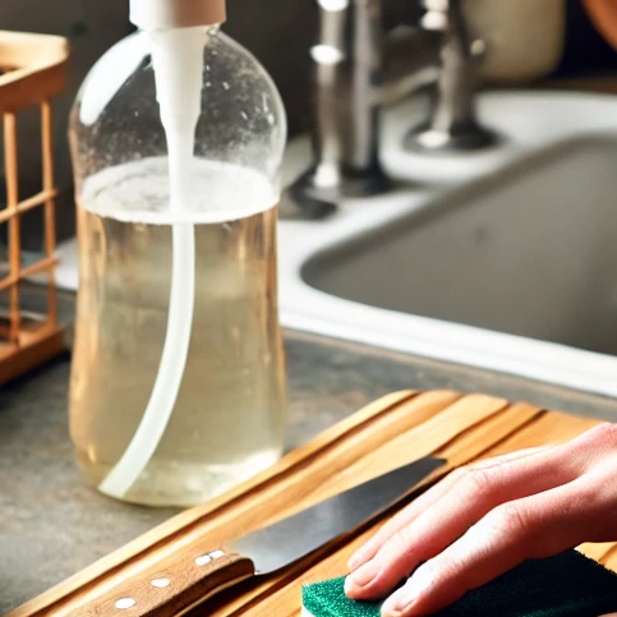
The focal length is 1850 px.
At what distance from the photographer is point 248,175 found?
1014 millimetres

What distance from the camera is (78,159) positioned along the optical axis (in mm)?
1040

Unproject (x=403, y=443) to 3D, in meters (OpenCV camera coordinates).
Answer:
(0.05, 0.08, 1.05)

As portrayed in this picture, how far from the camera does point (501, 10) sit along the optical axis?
186cm

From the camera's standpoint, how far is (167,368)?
98cm

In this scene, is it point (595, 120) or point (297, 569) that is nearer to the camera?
point (297, 569)

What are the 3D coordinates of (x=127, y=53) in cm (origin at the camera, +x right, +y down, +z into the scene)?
(-10, -14, 100)

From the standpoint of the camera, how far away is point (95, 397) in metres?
1.01

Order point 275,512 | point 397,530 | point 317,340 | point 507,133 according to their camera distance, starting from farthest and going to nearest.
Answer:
1. point 507,133
2. point 317,340
3. point 275,512
4. point 397,530

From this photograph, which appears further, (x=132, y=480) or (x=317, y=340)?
(x=317, y=340)

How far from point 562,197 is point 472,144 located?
4.4 inches

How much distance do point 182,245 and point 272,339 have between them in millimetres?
83

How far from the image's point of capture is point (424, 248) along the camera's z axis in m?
1.56

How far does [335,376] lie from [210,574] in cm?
35

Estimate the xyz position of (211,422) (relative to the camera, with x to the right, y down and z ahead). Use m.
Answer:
(-0.05, 0.06, 1.00)

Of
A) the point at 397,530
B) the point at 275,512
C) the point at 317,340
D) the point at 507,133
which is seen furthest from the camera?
the point at 507,133

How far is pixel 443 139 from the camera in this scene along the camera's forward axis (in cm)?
169

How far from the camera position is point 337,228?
1.50 meters

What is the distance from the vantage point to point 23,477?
105 cm

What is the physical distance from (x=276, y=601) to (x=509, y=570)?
0.41 ft

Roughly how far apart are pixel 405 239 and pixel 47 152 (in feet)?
1.53

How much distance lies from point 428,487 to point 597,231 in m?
0.84

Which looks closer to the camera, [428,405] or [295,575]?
[295,575]
